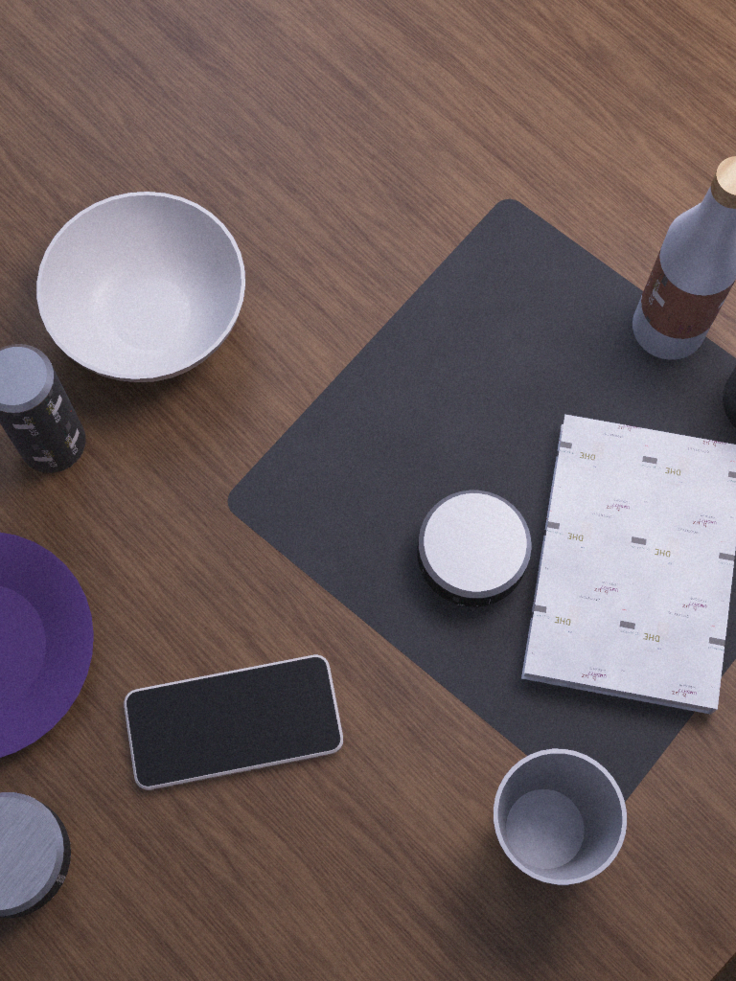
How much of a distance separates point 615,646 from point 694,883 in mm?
178

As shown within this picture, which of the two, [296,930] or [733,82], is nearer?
[296,930]

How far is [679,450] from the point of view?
3.673 feet

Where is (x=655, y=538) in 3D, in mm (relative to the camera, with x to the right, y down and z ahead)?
(218, 37, 1096)

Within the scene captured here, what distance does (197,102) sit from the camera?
4.090 feet

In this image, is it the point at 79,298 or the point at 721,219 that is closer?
the point at 721,219

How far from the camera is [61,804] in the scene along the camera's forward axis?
3.451 ft

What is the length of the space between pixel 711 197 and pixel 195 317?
0.425 metres

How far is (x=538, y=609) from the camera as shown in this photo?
3.536 ft

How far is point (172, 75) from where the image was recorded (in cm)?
125.6

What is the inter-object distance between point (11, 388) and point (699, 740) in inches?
22.08

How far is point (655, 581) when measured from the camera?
1085 millimetres

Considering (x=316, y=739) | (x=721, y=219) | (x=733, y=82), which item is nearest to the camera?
(x=721, y=219)

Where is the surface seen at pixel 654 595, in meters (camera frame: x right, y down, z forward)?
(0.215, 0.079, 1.082)

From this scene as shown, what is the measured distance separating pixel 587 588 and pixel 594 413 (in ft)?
0.503

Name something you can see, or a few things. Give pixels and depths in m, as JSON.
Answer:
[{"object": "can", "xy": [37, 411], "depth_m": 1.022}]

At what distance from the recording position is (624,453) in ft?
3.670

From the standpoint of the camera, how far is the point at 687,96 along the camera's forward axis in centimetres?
125.1
